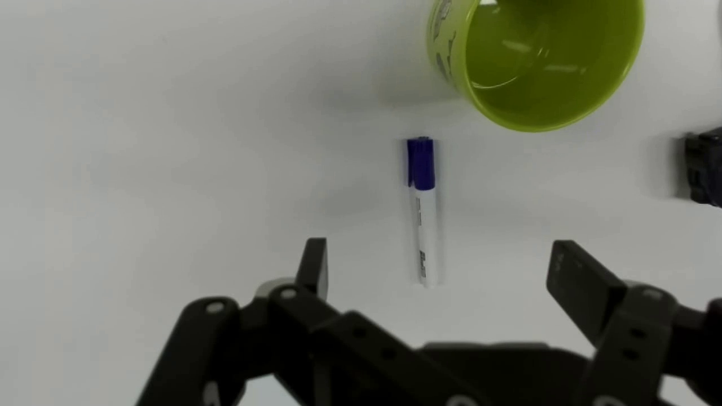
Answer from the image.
Query: What's the z-distance of the spot at [120, 340] from the camera in centimeters? Leave out the unit.
Result: 38.5
Query: How far back from the lens is the marker at pixel [426, 212] in centimeters? Leave out the unit.
Result: 33.0
Query: Taking depth into account, what's the distance between the spot at [582, 156] and the marker at pixel [426, 212] in centimeters? Leave out the unit.
Result: 12.8
Query: I want to know how far the spot at [467, 201] is from the camera. Measure in centimeters. Leave out the unit.
Result: 33.4
Query: What depth would a depth sensor at the camera report for the spot at [113, 108] in centimeters? Leave out the unit.
Result: 29.5
Query: does the spot at [472, 56] sit further than 50 centimetres away from the lens
Result: No
Query: Distance of the spot at [582, 156] from the lens in centimeters? Leave out the unit.
Result: 32.1
